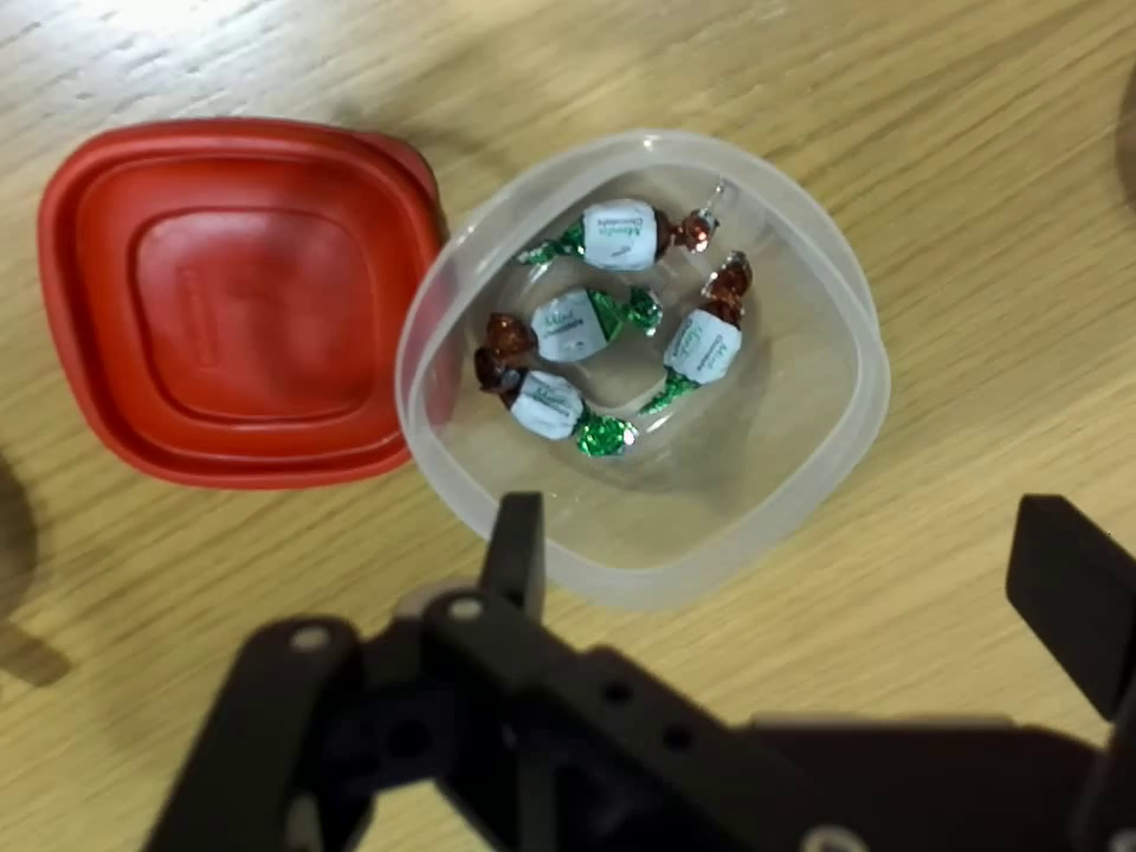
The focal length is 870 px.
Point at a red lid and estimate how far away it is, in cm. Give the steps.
Pixel: (251, 318)
Endpoints: (241, 117), (241, 489)
Apparent span = 489 - 117 = 372 px
Real span: about 11.5 cm
Depth = focal length * real span / apparent span = 870 * 11.5 / 372 = 26.9 cm
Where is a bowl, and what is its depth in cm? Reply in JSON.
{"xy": [870, 354], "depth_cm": 22.7}
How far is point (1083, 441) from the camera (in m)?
0.343
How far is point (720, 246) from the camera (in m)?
0.278
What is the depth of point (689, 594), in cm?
32.2
